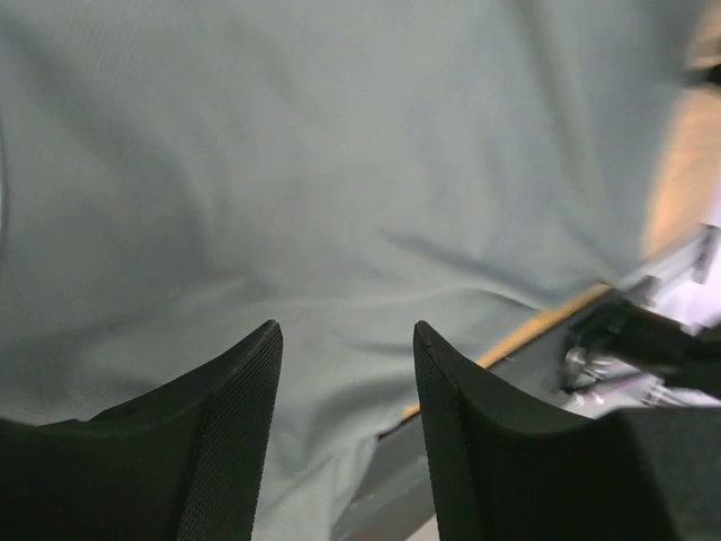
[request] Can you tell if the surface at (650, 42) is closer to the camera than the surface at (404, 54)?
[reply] No.
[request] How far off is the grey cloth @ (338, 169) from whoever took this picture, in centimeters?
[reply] 18.8
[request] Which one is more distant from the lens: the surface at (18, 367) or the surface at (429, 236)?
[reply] surface at (429, 236)
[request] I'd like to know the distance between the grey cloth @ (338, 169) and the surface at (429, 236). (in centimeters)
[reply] 7.5
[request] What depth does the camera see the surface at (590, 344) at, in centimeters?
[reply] 44.8
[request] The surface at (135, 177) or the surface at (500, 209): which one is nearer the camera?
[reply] surface at (135, 177)
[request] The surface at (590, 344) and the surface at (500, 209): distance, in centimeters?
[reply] 25.3
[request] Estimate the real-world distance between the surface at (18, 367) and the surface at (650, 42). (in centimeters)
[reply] 42.3
